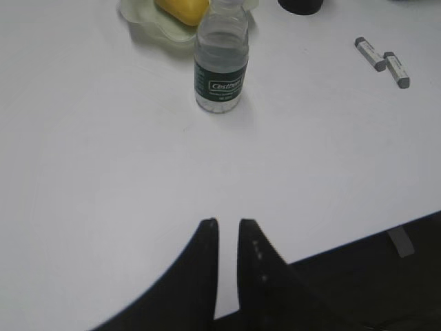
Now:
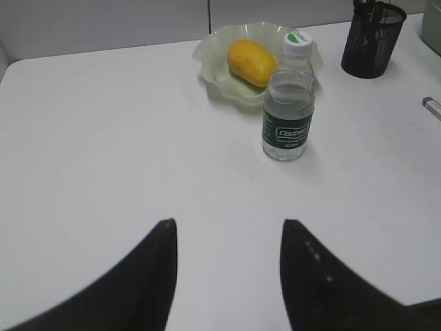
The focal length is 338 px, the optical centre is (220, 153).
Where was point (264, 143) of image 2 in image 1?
[197, 94]
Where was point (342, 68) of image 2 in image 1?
[279, 3]
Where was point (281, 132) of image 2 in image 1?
[214, 86]
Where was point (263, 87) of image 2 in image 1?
[194, 27]
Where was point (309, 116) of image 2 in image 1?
[243, 67]
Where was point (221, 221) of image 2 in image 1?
[154, 184]
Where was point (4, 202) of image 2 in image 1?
out of view
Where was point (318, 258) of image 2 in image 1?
on the gripper
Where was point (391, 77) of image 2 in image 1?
[327, 12]
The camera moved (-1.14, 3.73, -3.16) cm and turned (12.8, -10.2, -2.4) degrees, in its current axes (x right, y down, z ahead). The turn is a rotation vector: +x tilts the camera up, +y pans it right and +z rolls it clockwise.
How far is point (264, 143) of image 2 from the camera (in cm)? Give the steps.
Match in image 1: (197, 94)
Lens distortion: small
Corrected for the turn = (197, 94) rotated by (-12.8, 10.2, 2.4) degrees = (258, 171)
Shift in y = 171 - 143 = 28 px
Pixels from centre = 171 - 153 = 18 px
Depth = (focal length · move down - pixels from centre · move ahead) / shift = (338 · 3.73 - 18 · (-3.16)) / 28 = (1260.74 - (-56.88)) / 28 = 1317.62 / 28 = 47.1 cm
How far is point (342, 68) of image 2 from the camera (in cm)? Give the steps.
Match in image 1: (279, 3)
Lens distortion: small
Corrected for the turn = (279, 3) rotated by (-12.8, 10.2, 2.4) degrees = (342, 85)
Shift in y = 85 - 68 = 17 px
Pixels from centre = 85 - 153 = -68 px
Depth = (focal length · move down - pixels from centre · move ahead) / shift = (338 · 3.73 - (-68) · (-3.16)) / 17 = (1260.74 - 214.88) / 17 = 1045.86 / 17 = 61.5 cm
